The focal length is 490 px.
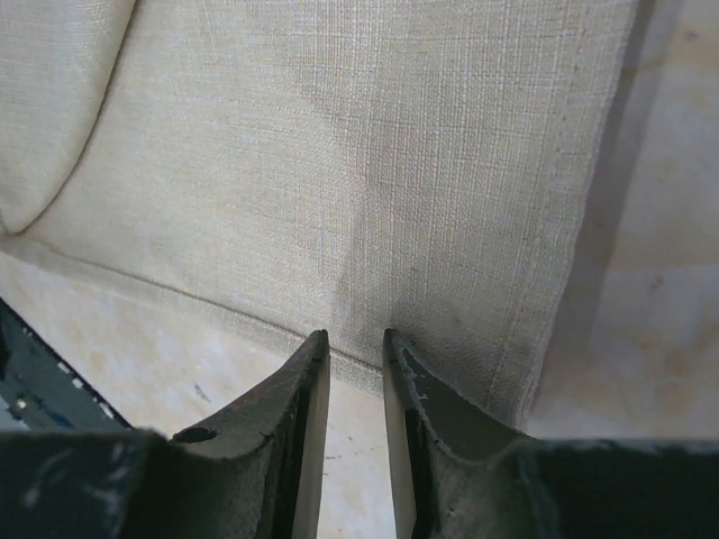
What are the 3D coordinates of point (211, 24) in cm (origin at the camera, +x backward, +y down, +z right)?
(-15.1, -7.6, -4.6)

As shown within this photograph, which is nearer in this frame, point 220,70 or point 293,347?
point 220,70

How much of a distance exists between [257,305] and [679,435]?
0.455ft

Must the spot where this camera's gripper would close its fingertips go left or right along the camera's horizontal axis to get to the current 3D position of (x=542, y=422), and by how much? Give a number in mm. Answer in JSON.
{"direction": "right", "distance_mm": 51}

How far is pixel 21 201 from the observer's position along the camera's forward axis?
0.262 metres

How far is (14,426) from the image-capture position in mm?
423

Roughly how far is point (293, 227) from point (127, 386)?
0.597 feet

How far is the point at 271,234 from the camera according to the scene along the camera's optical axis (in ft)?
0.555

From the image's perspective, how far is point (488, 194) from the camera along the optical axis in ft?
0.391

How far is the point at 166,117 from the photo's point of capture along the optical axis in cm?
17.8

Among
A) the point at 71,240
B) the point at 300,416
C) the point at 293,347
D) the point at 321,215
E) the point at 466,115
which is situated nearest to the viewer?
the point at 300,416

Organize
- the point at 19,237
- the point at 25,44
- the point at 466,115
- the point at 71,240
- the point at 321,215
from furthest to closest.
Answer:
1. the point at 19,237
2. the point at 71,240
3. the point at 25,44
4. the point at 321,215
5. the point at 466,115

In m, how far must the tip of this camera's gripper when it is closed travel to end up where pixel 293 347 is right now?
0.041

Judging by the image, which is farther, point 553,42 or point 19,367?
point 19,367

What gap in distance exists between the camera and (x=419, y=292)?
141mm

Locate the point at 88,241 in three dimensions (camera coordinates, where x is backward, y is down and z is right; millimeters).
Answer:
(-244, -14, -135)

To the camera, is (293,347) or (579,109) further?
(293,347)

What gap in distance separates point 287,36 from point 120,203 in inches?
4.78

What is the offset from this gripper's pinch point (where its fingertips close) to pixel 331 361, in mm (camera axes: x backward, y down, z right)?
(-23, 11, -9)

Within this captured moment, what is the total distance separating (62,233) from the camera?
257 mm

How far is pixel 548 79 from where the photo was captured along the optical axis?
0.103 m

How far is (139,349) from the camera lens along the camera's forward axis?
255 mm

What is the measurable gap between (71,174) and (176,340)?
0.094 m

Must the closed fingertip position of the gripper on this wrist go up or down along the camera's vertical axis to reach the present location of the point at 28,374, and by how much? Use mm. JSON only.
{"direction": "down", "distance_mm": 58}

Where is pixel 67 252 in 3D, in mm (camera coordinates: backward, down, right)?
(-261, -9, -156)

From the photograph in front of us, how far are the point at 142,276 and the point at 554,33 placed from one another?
0.197 m
